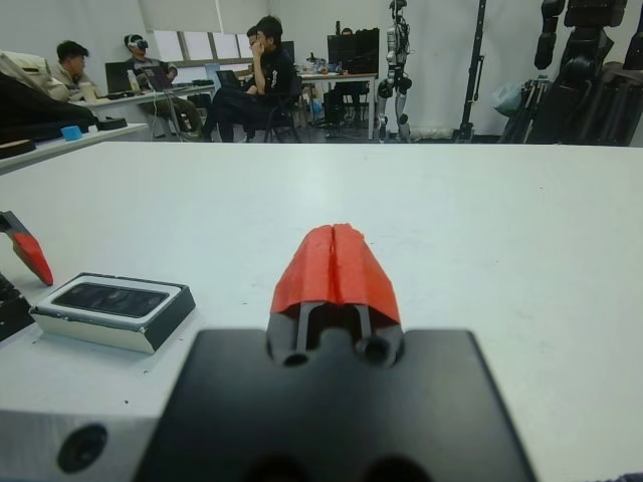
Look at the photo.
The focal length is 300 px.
depth from camera for the box at pixel (114, 310)
=> The box at pixel (114, 310) sits about 0.206 m away.
Estimate the distance between the camera and the spot at (459, 162).
=> That's 0.536 m.
At what distance from the camera does the spot at (501, 329) appear?
=> Looks like 0.198 m.
Along the viewing direction, how far away is the spot at (515, 35)?
=> 2.393 m from the camera.
I'd like to know which is nearer the camera: the spot at (483, 339) or the spot at (13, 176).
=> It's the spot at (483, 339).
Range to the spot at (9, 368)?
=> Somewhere near 0.194 m.
How far is the box at pixel (114, 310) located from the spot at (13, 176)?
=> Around 0.794 m.
I want to know how far the spot at (51, 342) is from the camera.
=> Its depth is about 0.213 m.
